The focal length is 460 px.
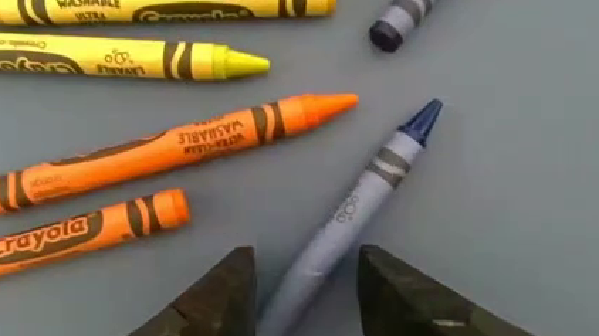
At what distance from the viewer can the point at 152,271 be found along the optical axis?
10.6 cm

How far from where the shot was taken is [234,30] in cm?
11.3

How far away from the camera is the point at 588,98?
0.117 meters

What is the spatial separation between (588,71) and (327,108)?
65 mm

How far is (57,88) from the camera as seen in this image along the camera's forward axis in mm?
109

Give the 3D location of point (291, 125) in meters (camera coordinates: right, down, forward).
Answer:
(-0.002, -0.010, 0.106)

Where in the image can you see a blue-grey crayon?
[361, 193]

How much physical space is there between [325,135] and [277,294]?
0.039 m

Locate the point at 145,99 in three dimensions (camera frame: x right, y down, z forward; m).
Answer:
(-0.037, -0.016, 0.110)

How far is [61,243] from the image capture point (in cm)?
9.9

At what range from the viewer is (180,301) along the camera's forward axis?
7.4 cm

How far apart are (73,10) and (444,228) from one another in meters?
0.101

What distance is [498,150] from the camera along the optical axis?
0.374 ft

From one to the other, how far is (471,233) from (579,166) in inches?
1.21

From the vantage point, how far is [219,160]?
0.110 metres
